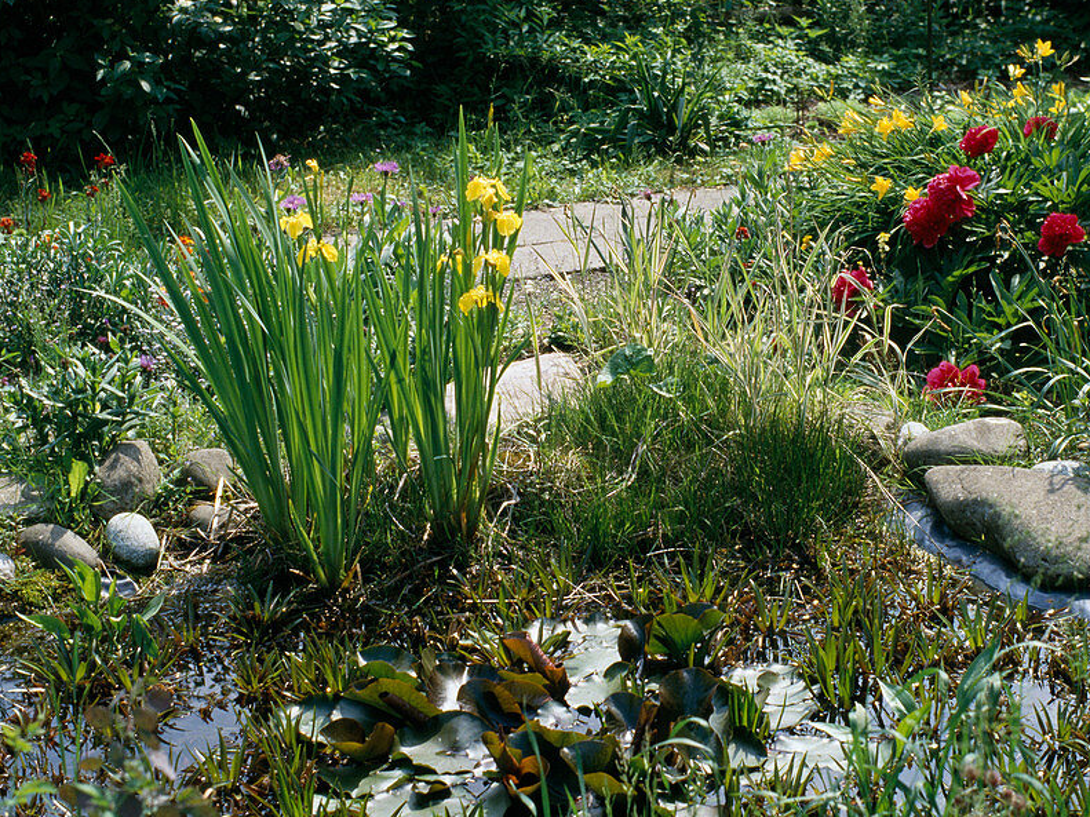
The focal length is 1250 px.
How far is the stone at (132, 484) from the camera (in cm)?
296.9
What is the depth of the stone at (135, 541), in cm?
279.7
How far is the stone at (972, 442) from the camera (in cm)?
303.5
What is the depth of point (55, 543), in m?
2.756
